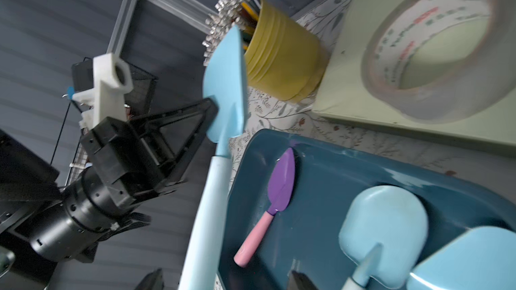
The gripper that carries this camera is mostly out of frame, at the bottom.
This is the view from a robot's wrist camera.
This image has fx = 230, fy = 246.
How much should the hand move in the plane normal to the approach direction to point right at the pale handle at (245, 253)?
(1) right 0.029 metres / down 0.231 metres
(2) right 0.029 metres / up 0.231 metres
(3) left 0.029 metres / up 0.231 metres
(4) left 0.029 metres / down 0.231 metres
1
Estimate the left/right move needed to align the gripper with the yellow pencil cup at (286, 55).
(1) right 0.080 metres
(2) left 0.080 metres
1
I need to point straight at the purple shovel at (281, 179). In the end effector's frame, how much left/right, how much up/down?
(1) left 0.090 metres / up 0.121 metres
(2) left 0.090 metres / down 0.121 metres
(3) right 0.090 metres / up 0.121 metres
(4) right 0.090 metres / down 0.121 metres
4
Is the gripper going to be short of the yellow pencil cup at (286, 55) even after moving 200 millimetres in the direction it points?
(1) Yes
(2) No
1
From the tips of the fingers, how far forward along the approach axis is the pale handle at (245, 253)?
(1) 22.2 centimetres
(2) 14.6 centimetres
1
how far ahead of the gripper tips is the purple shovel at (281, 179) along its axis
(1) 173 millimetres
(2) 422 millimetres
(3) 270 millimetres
3
